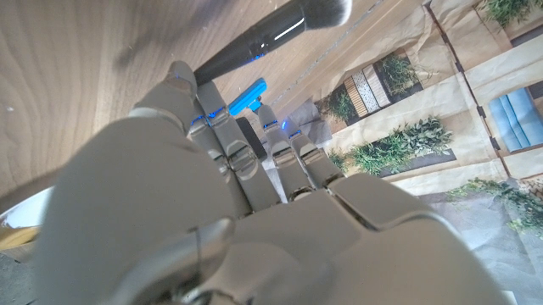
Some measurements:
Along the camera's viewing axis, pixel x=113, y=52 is 0.127 metres out.
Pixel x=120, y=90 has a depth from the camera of 0.158 metres.
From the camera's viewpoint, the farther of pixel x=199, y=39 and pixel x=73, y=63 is pixel x=199, y=39.
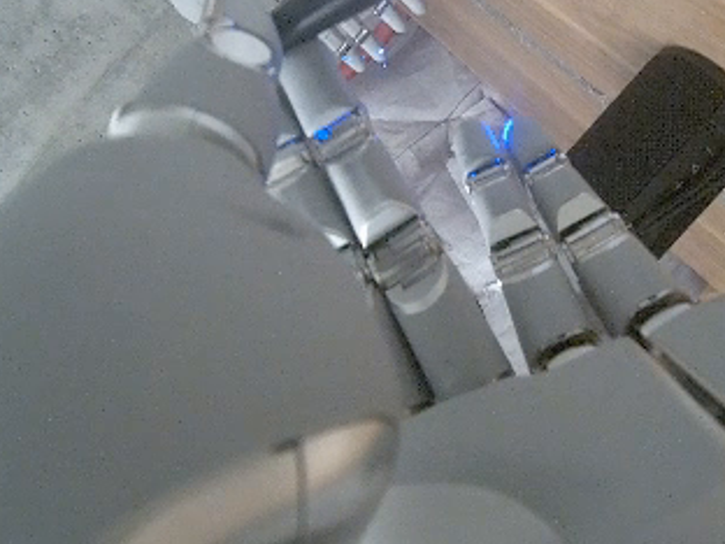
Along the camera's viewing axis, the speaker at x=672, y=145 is 0.240 metres out.
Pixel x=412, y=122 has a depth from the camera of 0.815 metres.
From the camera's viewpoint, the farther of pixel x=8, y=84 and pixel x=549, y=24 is pixel x=8, y=84.
